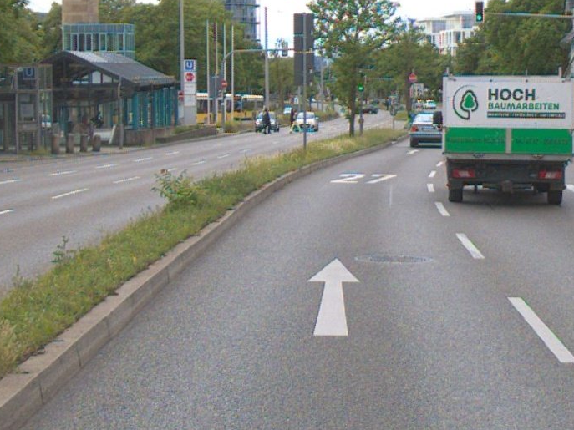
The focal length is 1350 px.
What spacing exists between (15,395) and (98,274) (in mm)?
3651

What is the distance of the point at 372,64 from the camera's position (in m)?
62.7

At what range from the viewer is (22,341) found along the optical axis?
773 cm

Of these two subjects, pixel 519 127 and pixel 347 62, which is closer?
pixel 519 127

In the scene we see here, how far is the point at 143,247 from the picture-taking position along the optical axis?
12.7 meters

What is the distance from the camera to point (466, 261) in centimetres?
1412

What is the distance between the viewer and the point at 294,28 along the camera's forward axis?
3886cm

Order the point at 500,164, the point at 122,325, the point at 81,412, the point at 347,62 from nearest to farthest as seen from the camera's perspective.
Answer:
the point at 81,412, the point at 122,325, the point at 500,164, the point at 347,62

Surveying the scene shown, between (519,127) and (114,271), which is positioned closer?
(114,271)

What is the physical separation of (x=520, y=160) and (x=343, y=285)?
1029 centimetres

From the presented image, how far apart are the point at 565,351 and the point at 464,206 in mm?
13838

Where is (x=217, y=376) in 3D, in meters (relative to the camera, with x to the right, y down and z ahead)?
(-0.40, 0.89, 7.99)

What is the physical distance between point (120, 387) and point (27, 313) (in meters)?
1.29

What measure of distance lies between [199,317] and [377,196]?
1460 cm

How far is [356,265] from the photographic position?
1366 centimetres

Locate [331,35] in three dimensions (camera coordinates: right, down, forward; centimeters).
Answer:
(188, -723, 5658)

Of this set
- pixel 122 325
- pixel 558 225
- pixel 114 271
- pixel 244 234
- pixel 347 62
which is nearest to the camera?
pixel 122 325

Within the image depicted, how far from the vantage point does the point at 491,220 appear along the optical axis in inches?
777

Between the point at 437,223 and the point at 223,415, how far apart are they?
12.1 m

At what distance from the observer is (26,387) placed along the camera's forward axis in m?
6.81

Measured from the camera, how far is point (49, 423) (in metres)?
6.89

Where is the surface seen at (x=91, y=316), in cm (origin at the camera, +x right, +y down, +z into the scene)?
(-131, 64, 926)

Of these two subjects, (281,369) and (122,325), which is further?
(122,325)
